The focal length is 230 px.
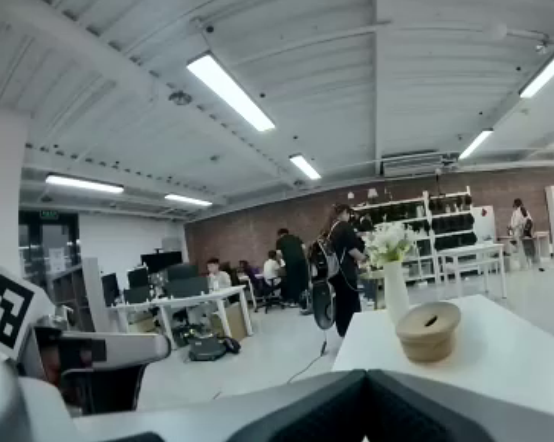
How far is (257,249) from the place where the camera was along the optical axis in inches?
211.66

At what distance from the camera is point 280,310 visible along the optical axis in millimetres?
4479

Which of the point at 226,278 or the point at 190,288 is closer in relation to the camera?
the point at 190,288

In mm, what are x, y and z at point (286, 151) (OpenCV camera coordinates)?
(126, -1225, 4179)

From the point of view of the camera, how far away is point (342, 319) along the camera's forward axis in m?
2.01

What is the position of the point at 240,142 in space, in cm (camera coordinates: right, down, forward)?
(-57.9, -117.3, 363.3)

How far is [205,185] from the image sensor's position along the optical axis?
5.41 meters

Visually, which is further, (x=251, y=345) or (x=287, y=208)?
(x=287, y=208)

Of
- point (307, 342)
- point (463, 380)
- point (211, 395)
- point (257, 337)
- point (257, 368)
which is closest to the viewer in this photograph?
point (463, 380)

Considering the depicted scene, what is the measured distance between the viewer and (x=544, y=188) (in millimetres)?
2806

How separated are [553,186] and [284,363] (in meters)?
6.40

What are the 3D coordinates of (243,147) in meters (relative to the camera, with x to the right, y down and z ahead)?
(-0.545, -1.135, 3.738)

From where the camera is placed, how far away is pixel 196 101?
2.66 m

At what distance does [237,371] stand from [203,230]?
14.011 ft

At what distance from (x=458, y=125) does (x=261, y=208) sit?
4.32m

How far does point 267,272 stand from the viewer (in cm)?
483.8

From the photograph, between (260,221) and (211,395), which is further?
(260,221)

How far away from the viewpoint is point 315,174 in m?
4.34

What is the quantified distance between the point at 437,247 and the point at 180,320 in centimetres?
516.7

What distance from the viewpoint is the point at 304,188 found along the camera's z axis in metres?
5.13

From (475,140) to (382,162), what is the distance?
6.213 ft

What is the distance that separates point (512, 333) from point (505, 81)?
326.2 cm

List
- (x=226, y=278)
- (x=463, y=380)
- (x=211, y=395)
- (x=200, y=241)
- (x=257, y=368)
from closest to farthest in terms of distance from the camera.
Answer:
(x=463, y=380), (x=211, y=395), (x=257, y=368), (x=226, y=278), (x=200, y=241)
